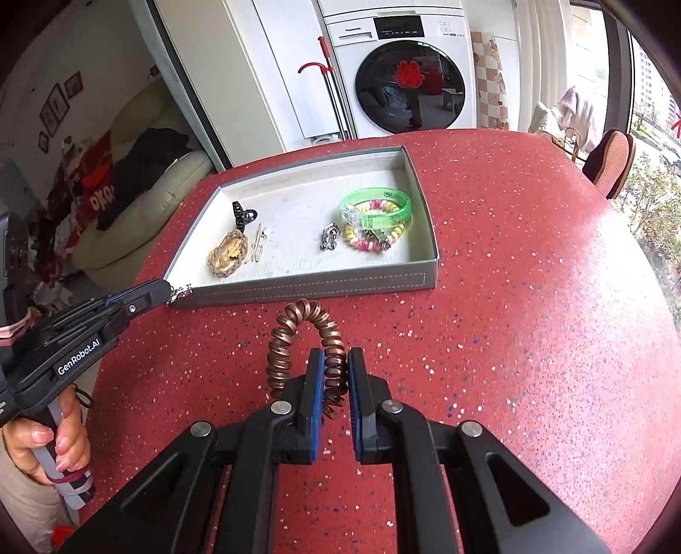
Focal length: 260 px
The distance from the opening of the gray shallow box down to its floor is 3.2 centimetres.
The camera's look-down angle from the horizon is 49°.
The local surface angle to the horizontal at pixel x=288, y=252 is 0°.
